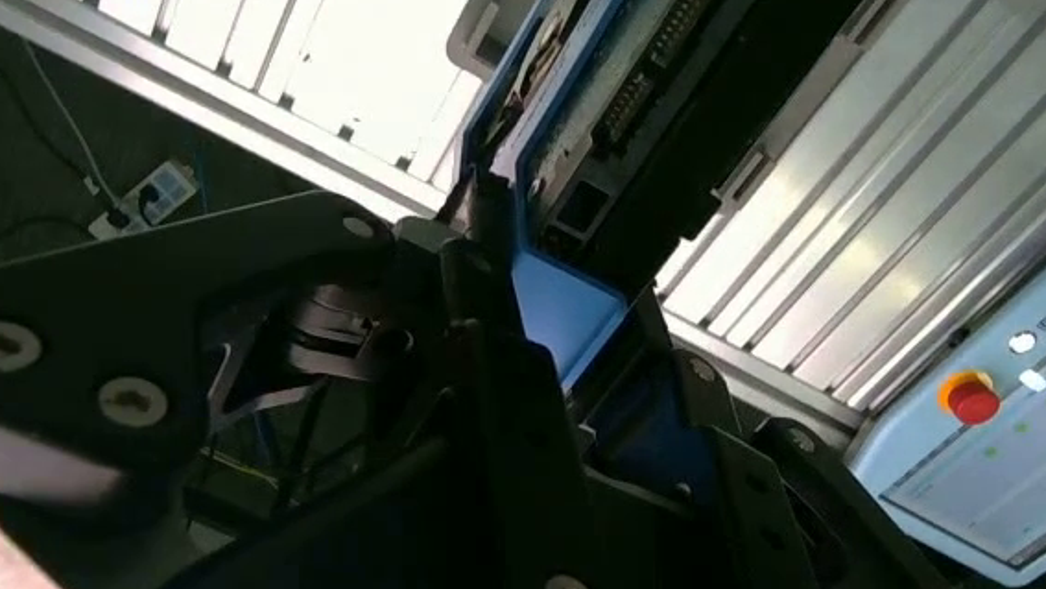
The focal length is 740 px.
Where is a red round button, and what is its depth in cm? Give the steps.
Location: (974, 405)
Edges: (957, 386), (990, 418)
Span in pixels = sqrt((990 - 957)^2 + (418 - 386)^2) = 46 px
Physical span: about 3.0 cm
Depth = focal length * physical span / span in pixels = 740 * 3.0 / 46 = 48.3 cm
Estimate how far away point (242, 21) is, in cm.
42.1
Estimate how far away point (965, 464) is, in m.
0.546
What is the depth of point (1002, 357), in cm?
49.6
